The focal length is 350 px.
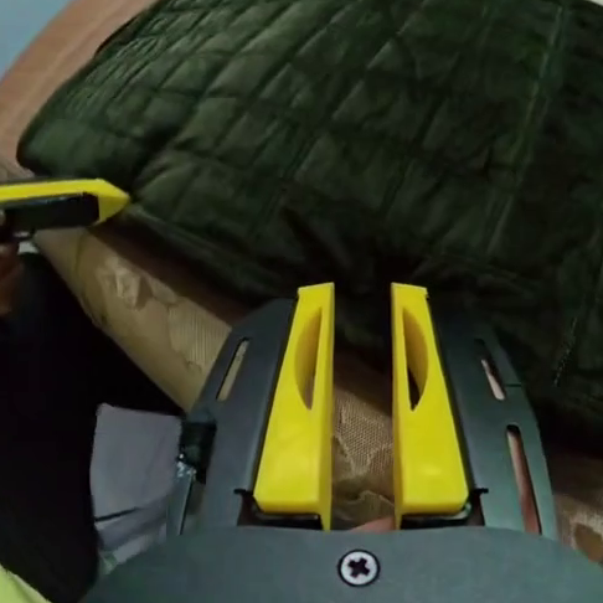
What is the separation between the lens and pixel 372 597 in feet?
0.132

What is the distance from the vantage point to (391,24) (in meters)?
0.210

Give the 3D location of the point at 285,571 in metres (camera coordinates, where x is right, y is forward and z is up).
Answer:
(-0.004, 0.046, -0.043)

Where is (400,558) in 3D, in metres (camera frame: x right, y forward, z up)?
(0.014, 0.045, -0.042)

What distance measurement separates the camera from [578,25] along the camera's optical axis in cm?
15.7

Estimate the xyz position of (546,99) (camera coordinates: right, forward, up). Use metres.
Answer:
(0.144, 0.154, 0.127)

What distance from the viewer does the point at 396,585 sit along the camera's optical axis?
41 mm

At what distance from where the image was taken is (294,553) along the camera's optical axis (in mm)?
48

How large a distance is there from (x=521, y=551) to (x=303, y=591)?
0.037m

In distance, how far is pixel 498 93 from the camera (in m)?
0.167

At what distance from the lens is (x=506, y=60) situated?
0.556 ft

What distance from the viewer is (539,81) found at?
158mm

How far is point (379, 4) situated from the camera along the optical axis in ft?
0.727
